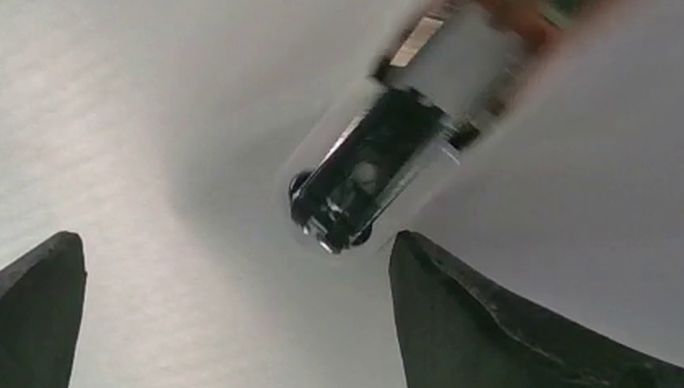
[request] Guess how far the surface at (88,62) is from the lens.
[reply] around 0.159 meters
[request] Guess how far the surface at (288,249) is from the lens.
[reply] around 0.160 meters
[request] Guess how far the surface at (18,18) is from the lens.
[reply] around 0.159 meters
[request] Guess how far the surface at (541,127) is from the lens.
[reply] around 0.144 meters
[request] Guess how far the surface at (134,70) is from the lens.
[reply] around 0.157 meters
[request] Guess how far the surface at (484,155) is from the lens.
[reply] around 0.148 meters
